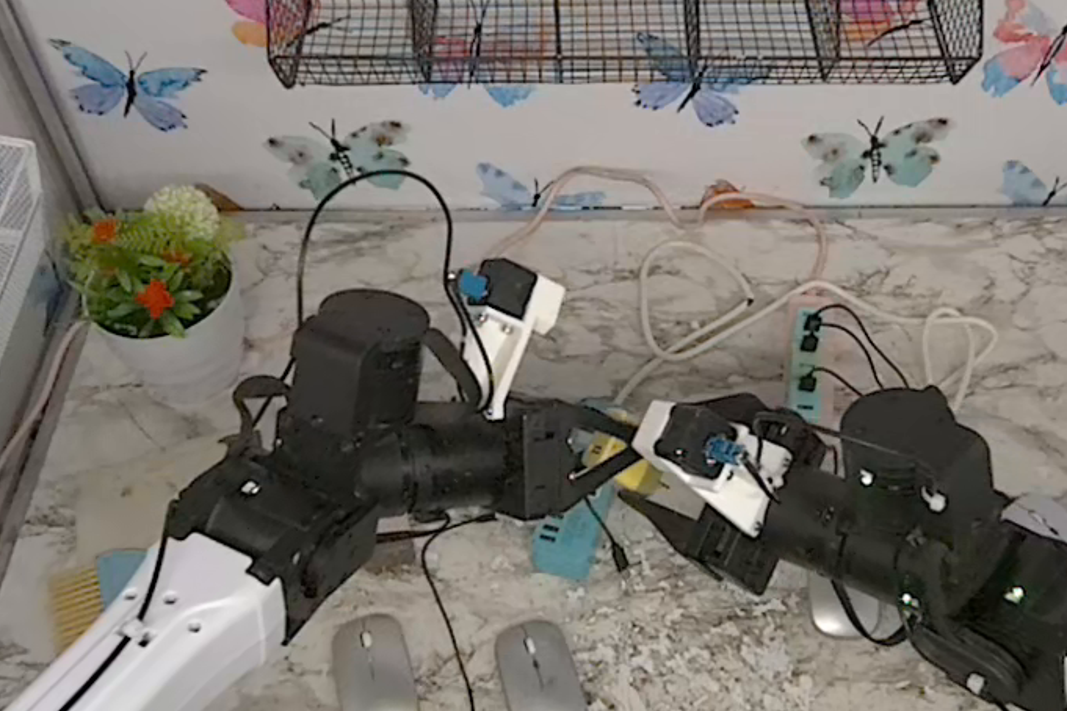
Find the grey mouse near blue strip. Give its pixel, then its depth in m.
(546, 697), 0.889 m
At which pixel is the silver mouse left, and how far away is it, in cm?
(373, 658), 90.9 cm
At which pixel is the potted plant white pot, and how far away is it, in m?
(135, 362), 1.025 m
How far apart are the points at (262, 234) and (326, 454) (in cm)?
68.1
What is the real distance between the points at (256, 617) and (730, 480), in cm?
24.7
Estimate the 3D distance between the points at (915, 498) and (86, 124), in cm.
94.2
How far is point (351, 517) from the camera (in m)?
0.586
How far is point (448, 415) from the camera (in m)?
0.654
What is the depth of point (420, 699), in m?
0.903
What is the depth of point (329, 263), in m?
1.204
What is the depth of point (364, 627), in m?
0.927
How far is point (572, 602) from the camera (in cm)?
95.9
